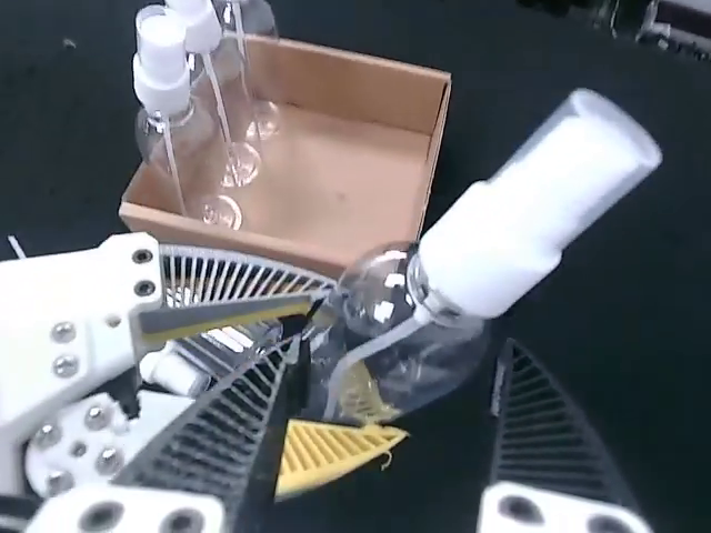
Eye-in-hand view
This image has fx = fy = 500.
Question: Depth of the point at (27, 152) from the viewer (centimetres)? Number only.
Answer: 33.7

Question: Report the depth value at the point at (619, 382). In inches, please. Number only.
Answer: 11.0

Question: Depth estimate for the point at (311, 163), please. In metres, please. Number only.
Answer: 0.347

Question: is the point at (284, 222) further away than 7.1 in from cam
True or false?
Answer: true

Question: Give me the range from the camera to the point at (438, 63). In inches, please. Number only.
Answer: 15.0

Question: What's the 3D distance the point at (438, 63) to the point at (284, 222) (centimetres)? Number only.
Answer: 17.3

